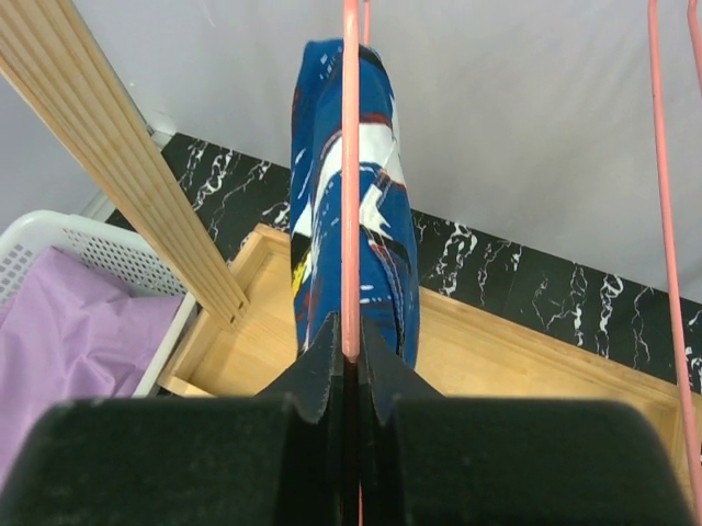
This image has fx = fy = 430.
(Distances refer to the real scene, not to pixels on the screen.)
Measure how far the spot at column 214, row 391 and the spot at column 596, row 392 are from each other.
464 mm.
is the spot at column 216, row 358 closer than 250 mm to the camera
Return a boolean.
False
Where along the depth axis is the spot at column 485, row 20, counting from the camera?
365 mm.
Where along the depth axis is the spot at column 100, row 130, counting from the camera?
255 mm.
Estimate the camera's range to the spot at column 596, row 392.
516 mm.
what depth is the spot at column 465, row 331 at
551 mm.
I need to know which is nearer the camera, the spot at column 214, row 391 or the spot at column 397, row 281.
The spot at column 397, row 281.
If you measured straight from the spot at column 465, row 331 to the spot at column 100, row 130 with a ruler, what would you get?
449 mm.
